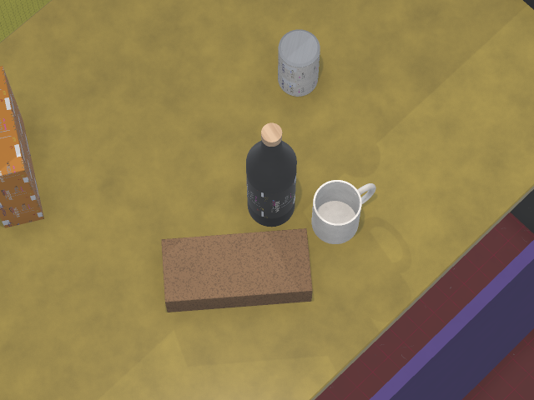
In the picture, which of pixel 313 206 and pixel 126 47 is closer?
pixel 313 206

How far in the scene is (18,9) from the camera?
115.71 inches

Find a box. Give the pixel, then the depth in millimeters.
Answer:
(236,270), 2434 millimeters

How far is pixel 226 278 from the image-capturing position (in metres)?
2.429

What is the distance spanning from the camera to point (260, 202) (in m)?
2.426

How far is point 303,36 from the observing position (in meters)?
2.501

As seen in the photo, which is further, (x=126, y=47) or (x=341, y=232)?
(x=126, y=47)

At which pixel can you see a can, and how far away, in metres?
[298, 62], 2.485 metres

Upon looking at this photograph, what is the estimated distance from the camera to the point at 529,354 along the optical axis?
327.3 cm

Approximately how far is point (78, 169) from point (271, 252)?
35.5cm

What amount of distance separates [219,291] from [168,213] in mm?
180

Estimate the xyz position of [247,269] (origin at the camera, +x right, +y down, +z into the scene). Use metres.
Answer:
(-0.030, 0.107, 2.434)

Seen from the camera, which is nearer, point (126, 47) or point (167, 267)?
point (167, 267)

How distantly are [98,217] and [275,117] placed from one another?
33.2 cm

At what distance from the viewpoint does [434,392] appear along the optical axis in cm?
269.8

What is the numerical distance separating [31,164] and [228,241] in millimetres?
344

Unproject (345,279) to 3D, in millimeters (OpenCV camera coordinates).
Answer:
(124, 125, 2490)

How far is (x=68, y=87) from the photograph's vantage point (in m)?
2.604

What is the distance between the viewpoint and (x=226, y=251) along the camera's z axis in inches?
96.23
